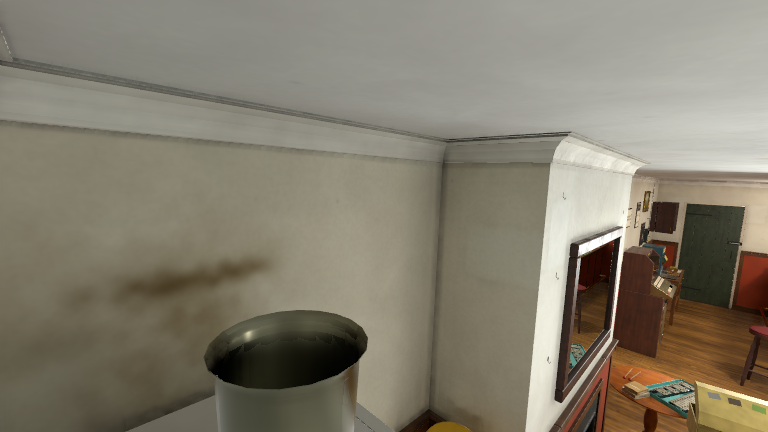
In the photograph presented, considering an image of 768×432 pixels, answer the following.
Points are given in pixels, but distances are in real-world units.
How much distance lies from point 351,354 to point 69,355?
58.5 cm

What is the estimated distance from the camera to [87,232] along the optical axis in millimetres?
677

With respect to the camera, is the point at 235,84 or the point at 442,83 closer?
the point at 442,83

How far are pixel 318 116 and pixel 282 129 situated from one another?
108 mm

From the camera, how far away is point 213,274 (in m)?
0.860

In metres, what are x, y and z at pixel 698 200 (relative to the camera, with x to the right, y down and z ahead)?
(6.405, -0.316, 6.713)

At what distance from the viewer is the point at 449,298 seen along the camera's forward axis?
1.529m

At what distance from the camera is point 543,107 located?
0.737 meters

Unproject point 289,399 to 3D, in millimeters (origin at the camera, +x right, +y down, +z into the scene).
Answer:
(-133, 258, 464)

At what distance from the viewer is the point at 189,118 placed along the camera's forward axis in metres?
0.768

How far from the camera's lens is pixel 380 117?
37.02 inches

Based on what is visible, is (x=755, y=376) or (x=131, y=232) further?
(x=755, y=376)

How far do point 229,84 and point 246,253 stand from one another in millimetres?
459

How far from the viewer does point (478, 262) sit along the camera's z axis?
4.632 feet

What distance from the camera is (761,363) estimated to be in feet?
14.698

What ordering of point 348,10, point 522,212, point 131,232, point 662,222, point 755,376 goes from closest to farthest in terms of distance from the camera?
point 348,10 → point 131,232 → point 522,212 → point 755,376 → point 662,222

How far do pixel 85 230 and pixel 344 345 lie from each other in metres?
0.580

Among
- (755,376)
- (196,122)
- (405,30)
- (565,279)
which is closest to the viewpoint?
(405,30)

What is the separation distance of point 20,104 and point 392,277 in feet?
3.683

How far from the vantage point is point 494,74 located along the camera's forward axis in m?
0.522

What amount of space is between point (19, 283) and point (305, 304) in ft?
2.112

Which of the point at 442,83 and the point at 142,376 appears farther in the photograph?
the point at 142,376

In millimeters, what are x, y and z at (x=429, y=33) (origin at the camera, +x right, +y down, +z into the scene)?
(53, -213, 384)
